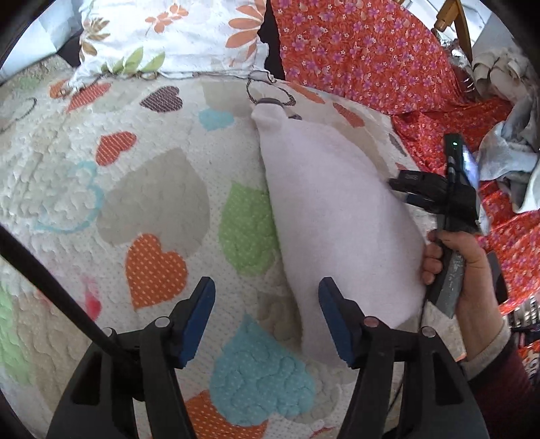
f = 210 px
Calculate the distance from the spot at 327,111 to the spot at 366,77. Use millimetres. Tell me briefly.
Roughly 253 mm in a straight line.
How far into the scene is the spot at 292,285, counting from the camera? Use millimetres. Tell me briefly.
155 mm, roughly.
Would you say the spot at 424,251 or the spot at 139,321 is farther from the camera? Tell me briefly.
The spot at 424,251, by depth.
